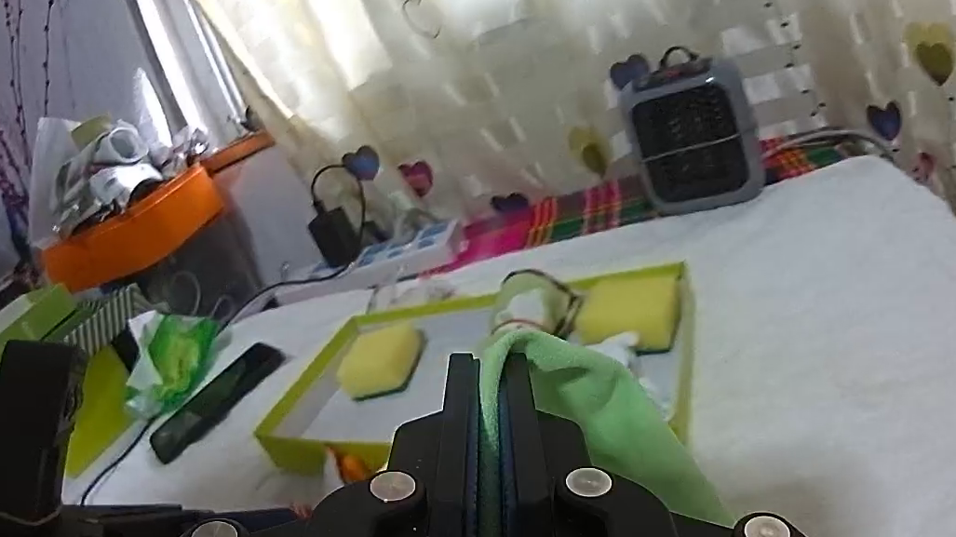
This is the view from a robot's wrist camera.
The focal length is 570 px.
How wide does the hand have to open to take the yellow sponge at [377, 364] in cm? No need to be exact. Digits only.
Answer: 7
how far between the white cloth at [889, 393] and the yellow sponge at [377, 364]
Give it in cm. No need to be exact. Digits only.
Answer: 33
Let me know the depth of the white cloth at [889, 393]. Give it in cm. No need to be exact. Digits only.
Answer: 22
How far back from the lens is the yellow sponge at [377, 364] in cm? No need to be exact. Digits only.
Answer: 39
